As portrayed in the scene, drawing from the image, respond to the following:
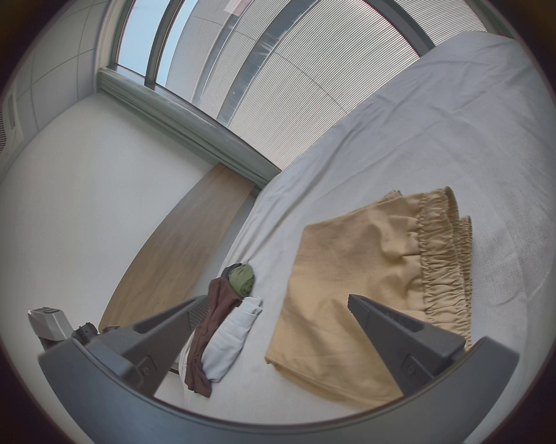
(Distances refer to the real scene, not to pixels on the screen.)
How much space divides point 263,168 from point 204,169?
54.2 cm

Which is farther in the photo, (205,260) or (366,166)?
(205,260)

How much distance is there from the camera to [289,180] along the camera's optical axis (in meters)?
0.789

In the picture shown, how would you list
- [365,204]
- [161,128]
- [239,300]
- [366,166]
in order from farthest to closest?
[161,128]
[239,300]
[366,166]
[365,204]

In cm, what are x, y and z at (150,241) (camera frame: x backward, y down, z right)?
(-73.0, 11.8, -76.4)

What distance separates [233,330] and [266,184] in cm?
115.9

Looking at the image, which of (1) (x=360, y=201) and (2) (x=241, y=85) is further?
(2) (x=241, y=85)

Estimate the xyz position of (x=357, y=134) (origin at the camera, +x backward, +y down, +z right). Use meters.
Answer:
(-0.425, -0.294, 0.267)

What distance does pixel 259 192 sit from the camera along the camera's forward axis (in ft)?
4.489

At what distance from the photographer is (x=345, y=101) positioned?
733 mm

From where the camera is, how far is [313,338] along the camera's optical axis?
0.137 metres

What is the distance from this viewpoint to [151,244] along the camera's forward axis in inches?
28.58

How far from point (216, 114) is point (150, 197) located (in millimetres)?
831

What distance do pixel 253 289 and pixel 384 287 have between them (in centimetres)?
36.4

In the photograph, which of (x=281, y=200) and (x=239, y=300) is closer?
(x=239, y=300)

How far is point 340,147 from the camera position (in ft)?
1.556

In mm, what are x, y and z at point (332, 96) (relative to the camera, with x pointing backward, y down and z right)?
(-737, -783, 345)

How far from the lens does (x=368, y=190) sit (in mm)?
255

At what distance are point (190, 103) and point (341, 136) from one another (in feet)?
4.384

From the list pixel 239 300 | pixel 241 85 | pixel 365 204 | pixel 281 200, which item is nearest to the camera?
pixel 365 204

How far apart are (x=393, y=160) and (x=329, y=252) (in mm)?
219

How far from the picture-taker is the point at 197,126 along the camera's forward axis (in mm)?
967

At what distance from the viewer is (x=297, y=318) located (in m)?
0.175
